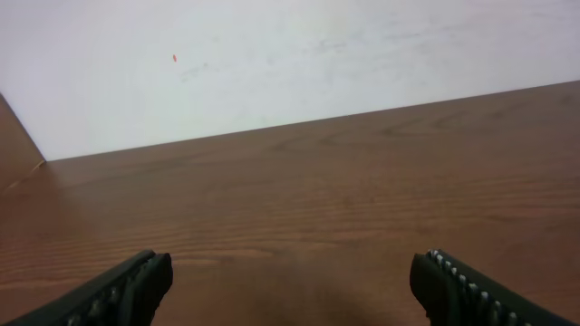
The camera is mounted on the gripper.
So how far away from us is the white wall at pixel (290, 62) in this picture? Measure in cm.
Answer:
56.5 cm
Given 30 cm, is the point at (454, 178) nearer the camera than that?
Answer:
Nope
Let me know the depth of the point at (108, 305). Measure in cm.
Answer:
6.8 cm
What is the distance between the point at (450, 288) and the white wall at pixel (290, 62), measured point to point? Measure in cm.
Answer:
53.9 cm
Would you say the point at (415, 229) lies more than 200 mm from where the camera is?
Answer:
Yep
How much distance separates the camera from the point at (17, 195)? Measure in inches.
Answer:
21.0 in
